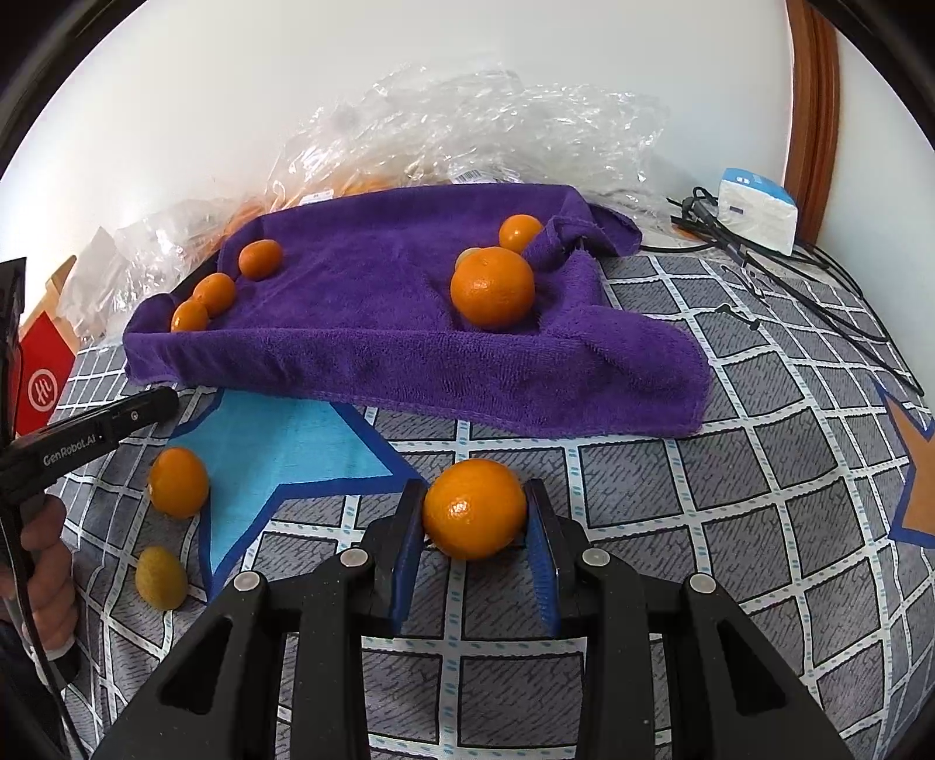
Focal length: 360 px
further back: the purple towel near column 628, row 365 or the stray orange near column 475, row 505:
purple towel
the stray orange near column 475, row 505 width, estimated (inches):
1.2
